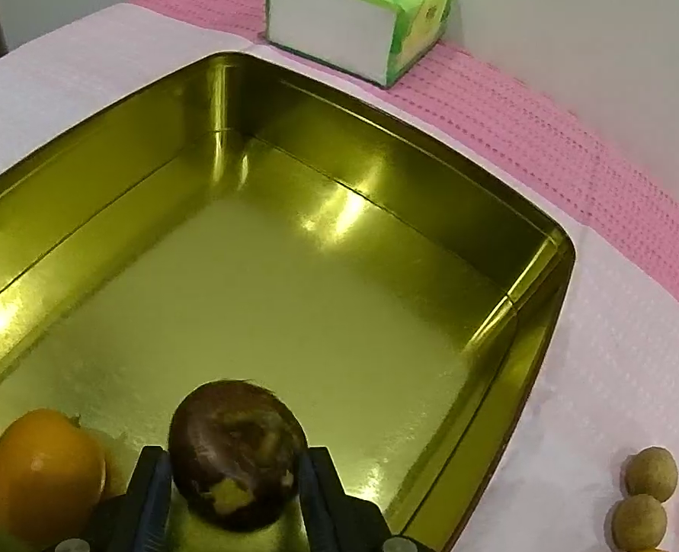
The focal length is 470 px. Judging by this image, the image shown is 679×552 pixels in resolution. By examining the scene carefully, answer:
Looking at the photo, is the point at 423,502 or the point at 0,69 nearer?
the point at 423,502

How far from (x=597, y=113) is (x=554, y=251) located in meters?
0.24

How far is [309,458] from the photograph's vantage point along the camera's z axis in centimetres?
10.8

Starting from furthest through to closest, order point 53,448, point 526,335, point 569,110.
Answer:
1. point 569,110
2. point 526,335
3. point 53,448

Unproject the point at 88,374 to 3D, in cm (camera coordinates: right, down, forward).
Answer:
(-8.7, 3.3, 14.3)

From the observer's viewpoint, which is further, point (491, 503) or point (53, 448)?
point (491, 503)

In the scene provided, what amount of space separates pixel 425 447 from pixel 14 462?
131 millimetres

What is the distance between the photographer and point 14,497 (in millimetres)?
90

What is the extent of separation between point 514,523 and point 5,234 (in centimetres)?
21.6

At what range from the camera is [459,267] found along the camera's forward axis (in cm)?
20.5

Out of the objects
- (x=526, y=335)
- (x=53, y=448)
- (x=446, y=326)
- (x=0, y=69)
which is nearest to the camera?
(x=53, y=448)

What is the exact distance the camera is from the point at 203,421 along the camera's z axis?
0.12 m

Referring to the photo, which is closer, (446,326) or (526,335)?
(526,335)

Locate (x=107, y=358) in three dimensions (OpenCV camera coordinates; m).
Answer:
(-0.081, 0.028, 0.149)

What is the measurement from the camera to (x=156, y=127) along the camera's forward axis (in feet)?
0.62

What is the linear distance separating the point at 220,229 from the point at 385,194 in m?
0.07

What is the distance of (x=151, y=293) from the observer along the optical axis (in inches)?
6.59

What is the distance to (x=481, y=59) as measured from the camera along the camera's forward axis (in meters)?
0.36

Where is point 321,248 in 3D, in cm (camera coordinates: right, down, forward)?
(-0.7, -1.1, 19.6)

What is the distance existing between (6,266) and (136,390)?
0.07m

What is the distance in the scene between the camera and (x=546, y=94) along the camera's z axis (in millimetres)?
344

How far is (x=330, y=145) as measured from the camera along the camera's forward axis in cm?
20.8

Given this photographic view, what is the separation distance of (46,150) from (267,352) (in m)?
0.11
